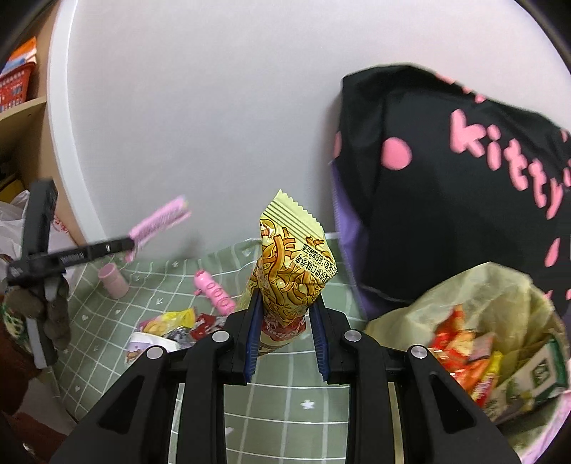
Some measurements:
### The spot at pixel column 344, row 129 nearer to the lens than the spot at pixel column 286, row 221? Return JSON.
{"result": false}

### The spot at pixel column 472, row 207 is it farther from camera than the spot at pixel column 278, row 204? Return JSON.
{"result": true}

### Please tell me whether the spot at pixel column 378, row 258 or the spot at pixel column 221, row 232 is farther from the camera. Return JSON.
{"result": "spot at pixel column 221, row 232"}

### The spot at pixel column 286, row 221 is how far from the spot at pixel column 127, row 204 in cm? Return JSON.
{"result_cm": 43.9}

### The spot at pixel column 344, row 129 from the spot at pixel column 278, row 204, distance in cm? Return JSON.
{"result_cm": 19.3}

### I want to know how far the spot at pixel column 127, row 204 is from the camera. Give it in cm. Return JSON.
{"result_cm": 37.8}

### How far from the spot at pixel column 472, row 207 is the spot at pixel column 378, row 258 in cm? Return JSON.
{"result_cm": 13.8}

